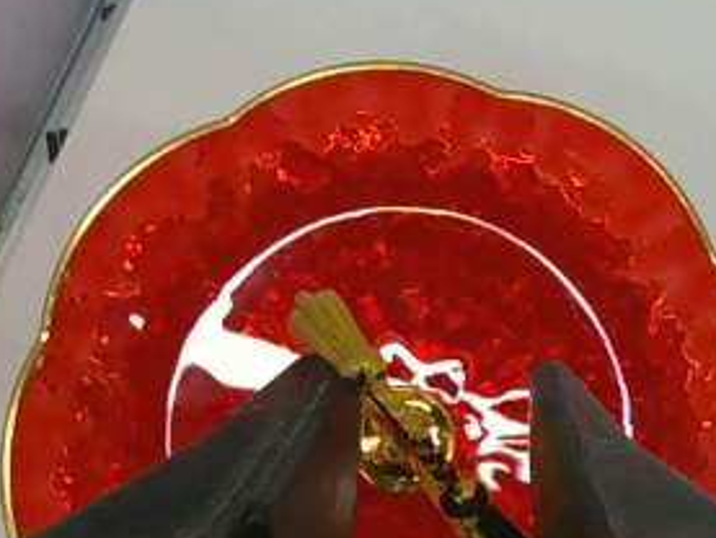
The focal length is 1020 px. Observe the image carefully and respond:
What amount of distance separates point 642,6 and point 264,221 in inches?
12.85

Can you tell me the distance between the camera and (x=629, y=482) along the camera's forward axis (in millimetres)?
93

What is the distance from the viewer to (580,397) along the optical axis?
4.77 inches

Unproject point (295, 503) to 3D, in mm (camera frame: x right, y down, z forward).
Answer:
(-6, 23, 101)

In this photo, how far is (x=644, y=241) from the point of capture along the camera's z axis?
215 mm

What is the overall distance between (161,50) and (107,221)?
282 millimetres

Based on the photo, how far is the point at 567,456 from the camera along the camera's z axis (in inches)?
4.02

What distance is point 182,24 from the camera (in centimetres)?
48.3

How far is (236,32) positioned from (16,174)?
123 millimetres

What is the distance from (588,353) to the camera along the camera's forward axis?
21.8 centimetres

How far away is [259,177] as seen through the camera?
223 millimetres

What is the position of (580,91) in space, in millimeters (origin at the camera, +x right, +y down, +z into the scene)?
(107, -85, 476)

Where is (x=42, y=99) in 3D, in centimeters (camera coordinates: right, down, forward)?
(-14.7, -8.0, 49.4)

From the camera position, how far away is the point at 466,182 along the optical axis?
0.226 meters

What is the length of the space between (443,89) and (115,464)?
4.18 inches

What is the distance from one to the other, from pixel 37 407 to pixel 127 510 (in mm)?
130

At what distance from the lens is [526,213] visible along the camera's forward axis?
0.735 ft
